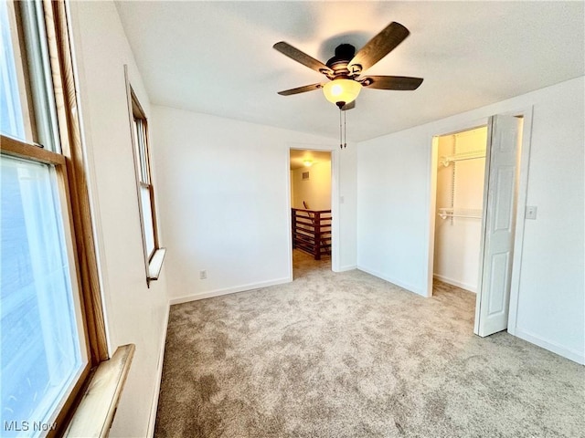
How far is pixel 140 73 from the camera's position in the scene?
6.53 feet

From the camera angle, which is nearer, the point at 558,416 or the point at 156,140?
the point at 558,416

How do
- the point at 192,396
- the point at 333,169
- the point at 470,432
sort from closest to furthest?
1. the point at 470,432
2. the point at 192,396
3. the point at 333,169

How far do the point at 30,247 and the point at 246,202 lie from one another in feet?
8.88

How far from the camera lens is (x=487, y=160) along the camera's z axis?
212 cm

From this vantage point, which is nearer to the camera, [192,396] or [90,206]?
[90,206]

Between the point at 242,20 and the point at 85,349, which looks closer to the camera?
the point at 85,349

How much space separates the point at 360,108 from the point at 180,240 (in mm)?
2565

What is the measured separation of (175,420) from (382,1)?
8.39 ft

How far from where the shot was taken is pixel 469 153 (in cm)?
313

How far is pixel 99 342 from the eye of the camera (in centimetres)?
82

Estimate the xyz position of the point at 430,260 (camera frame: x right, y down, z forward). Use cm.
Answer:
(172, 52, 303)

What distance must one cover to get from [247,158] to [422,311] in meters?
2.79

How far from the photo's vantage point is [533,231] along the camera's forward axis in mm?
2092

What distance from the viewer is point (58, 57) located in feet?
2.27

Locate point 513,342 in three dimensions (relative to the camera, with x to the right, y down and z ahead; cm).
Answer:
(194, 109, 214)

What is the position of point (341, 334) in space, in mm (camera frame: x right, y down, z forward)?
(460, 1087, 2291)

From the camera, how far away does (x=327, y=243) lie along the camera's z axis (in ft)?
17.3

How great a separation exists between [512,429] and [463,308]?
5.10 ft

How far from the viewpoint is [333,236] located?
4.11 m

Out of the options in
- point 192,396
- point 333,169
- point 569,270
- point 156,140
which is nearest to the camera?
point 192,396

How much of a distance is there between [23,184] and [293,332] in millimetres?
2208

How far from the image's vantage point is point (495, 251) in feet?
7.22
